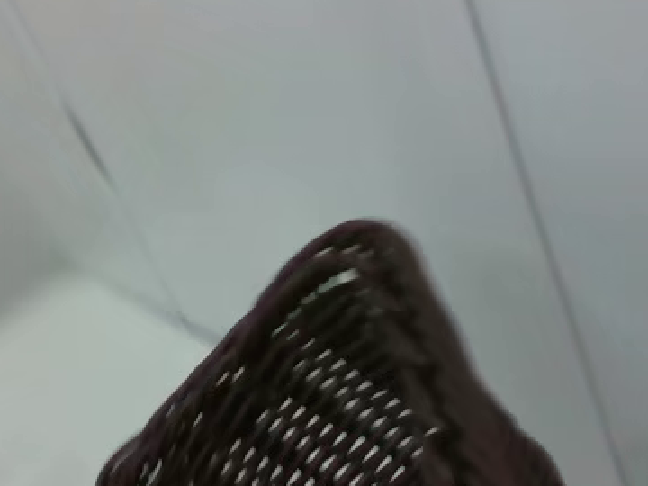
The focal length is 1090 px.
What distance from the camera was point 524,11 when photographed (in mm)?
312

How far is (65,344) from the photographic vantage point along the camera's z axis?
81.5 cm

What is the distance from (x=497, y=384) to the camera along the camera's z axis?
18.08 inches

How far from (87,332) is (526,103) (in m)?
0.55

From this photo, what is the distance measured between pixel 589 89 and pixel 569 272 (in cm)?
8.2

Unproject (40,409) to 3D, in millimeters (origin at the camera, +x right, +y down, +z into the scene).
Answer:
(-198, 117, 755)

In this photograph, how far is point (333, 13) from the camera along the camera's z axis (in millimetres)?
387

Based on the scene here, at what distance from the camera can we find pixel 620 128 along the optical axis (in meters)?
0.31

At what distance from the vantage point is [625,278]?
351 millimetres

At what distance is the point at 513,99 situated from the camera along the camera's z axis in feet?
1.11

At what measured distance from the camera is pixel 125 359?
2.507ft

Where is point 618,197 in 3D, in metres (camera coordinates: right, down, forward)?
(0.088, -0.014, 0.330)

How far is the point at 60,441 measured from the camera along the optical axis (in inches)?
28.04

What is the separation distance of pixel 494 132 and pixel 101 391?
457 mm

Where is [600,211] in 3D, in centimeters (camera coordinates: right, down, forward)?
(8.5, -1.0, 34.0)
